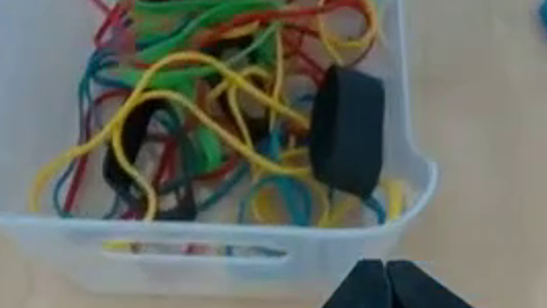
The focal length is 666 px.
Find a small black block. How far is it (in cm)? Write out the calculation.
Location: (345, 132)
Opposite edges: (311, 127), (383, 136)
Apparent size = sqrt((383 - 311)^2 + (136 - 127)^2) = 73 px
True size ≈ 2.7 cm
Distance = focal length * true size / apparent size = 666 * 2.7 / 73 = 24.6 cm
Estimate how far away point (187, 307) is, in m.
0.245
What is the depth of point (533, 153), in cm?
28.2
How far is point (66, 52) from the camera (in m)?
0.298
